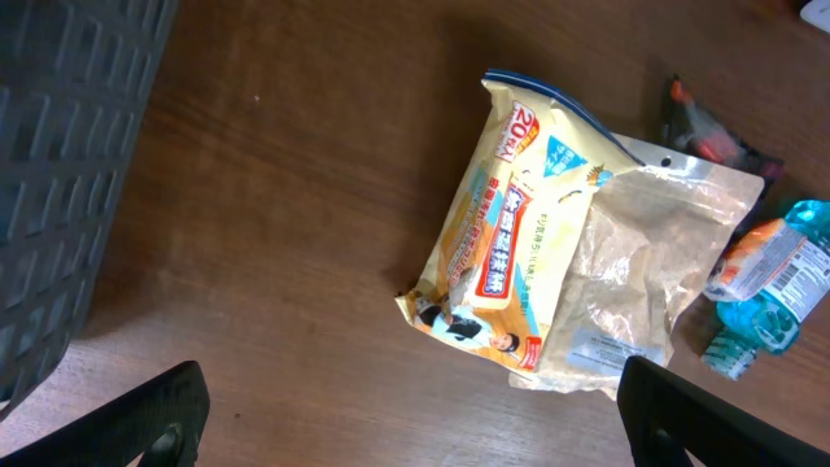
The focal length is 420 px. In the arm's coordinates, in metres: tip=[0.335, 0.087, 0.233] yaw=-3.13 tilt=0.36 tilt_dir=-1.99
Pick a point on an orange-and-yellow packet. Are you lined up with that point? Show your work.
Orange-and-yellow packet: at (480, 304)
Going straight down, the gripper lands at: (367, 236)
Gap right in the picture ≈ 0.077 m
Gap up in the picture ≈ -0.042 m
Picture right, in the arm's axes = (cos(yaw), sin(yaw)) = (cos(-3.13), sin(-3.13)) = (-1.000, -0.012)
Picture up, in the arm's axes = (-sin(yaw), cos(yaw)) = (0.012, -1.000)
Move = gap right × picture right + gap up × picture up = 0.077 × (-1.000, -0.012) + (-0.042) × (0.012, -1.000) = (-0.078, 0.041) m
New position = tip + move = (0.335, 0.087) + (-0.078, 0.041) = (0.257, 0.128) m
Distance to move = √((-0.078)² + 0.041²) = 0.088 m
Lined up (within 0.02 m)? 0.088 ≥ 0.02, so no
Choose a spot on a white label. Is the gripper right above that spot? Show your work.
White label: at (601, 352)
Going straight down, the gripper lands at: (367, 236)
Gap right in the picture ≈ 0.192 m
Gap up in the picture ≈ -0.096 m
Picture right, in the arm's axes = (cos(yaw), sin(yaw)) = (cos(-3.13), sin(-3.13)) = (-1.000, -0.012)
Picture up, in the arm's axes = (-sin(yaw), cos(yaw)) = (0.012, -1.000)
Move = gap right × picture right + gap up × picture up = 0.192 × (-1.000, -0.012) + (-0.096) × (0.012, -1.000) = (-0.193, 0.094) m
New position = tip + move = (0.335, 0.087) + (-0.193, 0.094) = (0.142, 0.181) m
Distance to move = √((-0.193)² + 0.094²) = 0.215 m
Lined up (within 0.02 m)? 0.215 ≥ 0.02, so no
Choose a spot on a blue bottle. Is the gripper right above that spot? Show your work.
Blue bottle: at (768, 286)
Going straight down, the gripper lands at: (367, 236)
Gap right in the picture ≈ 0.349 m
Gap up in the picture ≈ -0.045 m
Picture right, in the arm's axes = (cos(yaw), sin(yaw)) = (cos(-3.13), sin(-3.13)) = (-1.000, -0.012)
Picture up, in the arm's axes = (-sin(yaw), cos(yaw)) = (0.012, -1.000)
Move = gap right × picture right + gap up × picture up = 0.349 × (-1.000, -0.012) + (-0.045) × (0.012, -1.000) = (-0.350, 0.041) m
New position = tip + move = (0.335, 0.087) + (-0.350, 0.041) = (-0.015, 0.128) m
Distance to move = √((-0.350)² + 0.041²) = 0.352 m
Lined up (within 0.02 m)? 0.352 ≥ 0.02, so no
